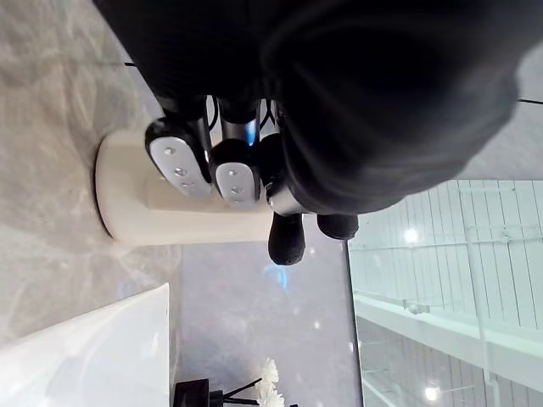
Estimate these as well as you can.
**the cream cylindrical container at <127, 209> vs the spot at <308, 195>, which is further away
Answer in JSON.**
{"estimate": "cream cylindrical container at <127, 209>"}

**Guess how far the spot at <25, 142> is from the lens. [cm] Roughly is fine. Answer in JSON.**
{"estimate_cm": 9}

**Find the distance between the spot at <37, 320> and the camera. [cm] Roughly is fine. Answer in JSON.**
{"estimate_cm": 9}

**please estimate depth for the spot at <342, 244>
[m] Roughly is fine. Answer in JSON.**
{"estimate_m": 0.53}

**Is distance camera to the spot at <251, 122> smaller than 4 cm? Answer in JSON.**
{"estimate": false}

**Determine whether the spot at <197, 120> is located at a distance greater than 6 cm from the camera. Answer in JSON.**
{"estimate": true}

